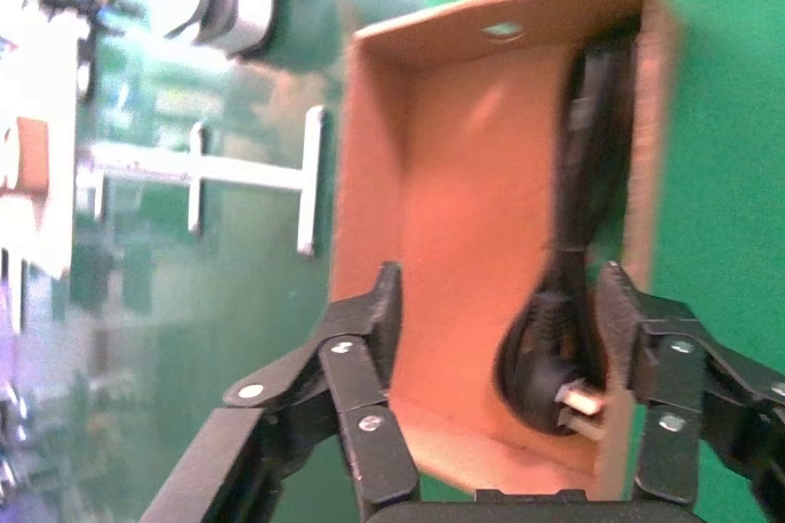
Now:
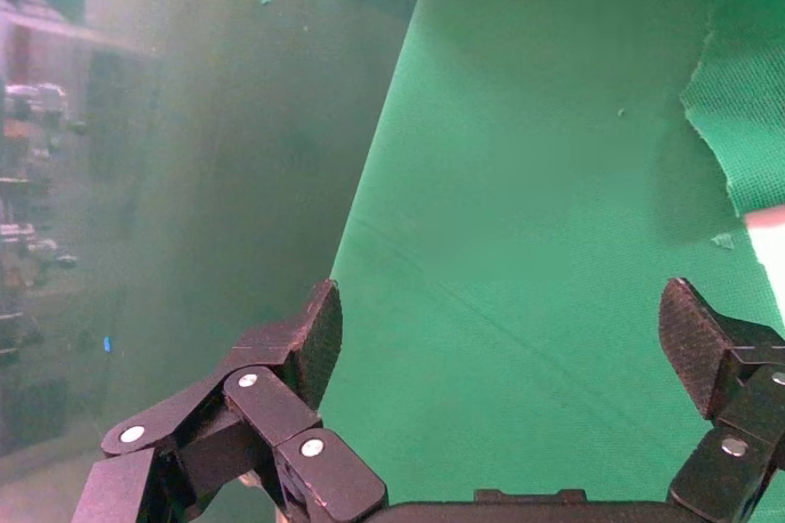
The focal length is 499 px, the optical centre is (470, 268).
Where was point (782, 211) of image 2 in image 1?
out of view
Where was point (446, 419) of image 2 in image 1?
out of view
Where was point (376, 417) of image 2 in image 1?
out of view
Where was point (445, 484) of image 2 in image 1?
out of view
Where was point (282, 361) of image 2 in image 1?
on the gripper
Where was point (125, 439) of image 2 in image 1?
on the gripper
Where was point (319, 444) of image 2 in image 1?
on the gripper
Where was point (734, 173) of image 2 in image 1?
out of view
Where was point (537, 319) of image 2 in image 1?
out of view
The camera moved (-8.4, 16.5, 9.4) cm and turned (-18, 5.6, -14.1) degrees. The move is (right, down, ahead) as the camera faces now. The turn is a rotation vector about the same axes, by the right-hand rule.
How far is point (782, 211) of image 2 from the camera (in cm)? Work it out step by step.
Same point in image 1: out of view, so can't triangulate
Estimated depth ≈ 19.9 cm
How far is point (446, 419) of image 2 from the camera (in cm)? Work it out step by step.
Same point in image 1: out of view, so can't triangulate
Estimated depth ≈ 31.4 cm
